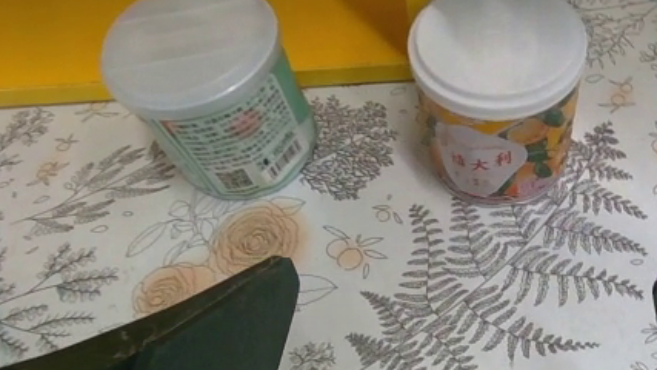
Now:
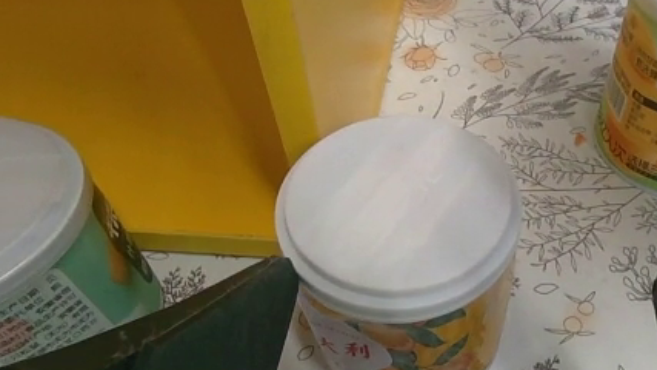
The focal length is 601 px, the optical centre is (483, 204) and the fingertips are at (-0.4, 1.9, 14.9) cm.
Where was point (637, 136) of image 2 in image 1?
out of view
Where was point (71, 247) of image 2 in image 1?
[277, 61]
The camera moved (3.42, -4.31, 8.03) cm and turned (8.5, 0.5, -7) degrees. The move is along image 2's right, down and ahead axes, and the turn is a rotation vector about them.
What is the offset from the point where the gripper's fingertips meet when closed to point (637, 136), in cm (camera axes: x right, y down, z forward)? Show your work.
Same point in image 1: out of view, so can't triangulate
Depth by eye ≈ 24.7 cm
Right of the camera = (x − centre x) × depth ÷ focal length = (637 − 483) × 24.7 ÷ 601 = 6.3 cm
Down from the camera = (y − centre y) × depth ÷ focal length = (136 − 204) × 24.7 ÷ 601 = -2.8 cm
From the fingertips = (right, down, depth) − fingertips = (6.3, -2.8, 24.7) − (-0.4, 1.9, 14.9) = (6.7, -4.7, 9.8) cm
Would closing now pinch that exact spot? no
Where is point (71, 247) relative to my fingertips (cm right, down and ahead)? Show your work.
Same point in image 1: (277, 61)
Lens distortion: small
Corrected for the turn = (277, 61) rotated by (-8.5, -0.5, 7) degrees = (290, 129)
Shift in x = 290 − 71 = 219 px
Pixels from centre = 290 − 483 = -193 px
Depth = (focal length × move right − pixels from centre × move ahead) ÷ shift = (601 × 3.42 − (-193) × 8.03) ÷ 219 = (2055.42 − (-1549.79)) ÷ 219 = 3605.21 ÷ 219 = 16.5 cm
Right of the camera ≈ -11.5 cm
Down from the camera ≈ 1.2 cm
From the fingertips = (right, down, depth) − fingertips = (-11.5, 1.2, 16.5) − (-0.4, 1.9, 14.9) = (-11.1, -0.7, 1.6) cm
Would closing now pinch that exact spot? no
